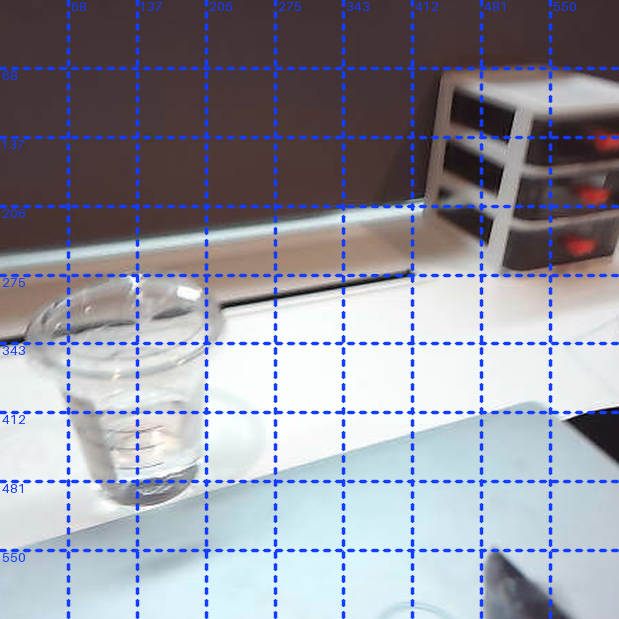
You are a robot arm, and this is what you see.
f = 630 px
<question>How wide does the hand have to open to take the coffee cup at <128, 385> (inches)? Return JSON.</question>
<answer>{"value_in": 3}</answer>
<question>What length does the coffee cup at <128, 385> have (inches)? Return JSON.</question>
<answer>{"value_in": 5}</answer>
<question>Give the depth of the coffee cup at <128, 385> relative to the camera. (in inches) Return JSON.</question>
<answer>{"value_in": 11}</answer>
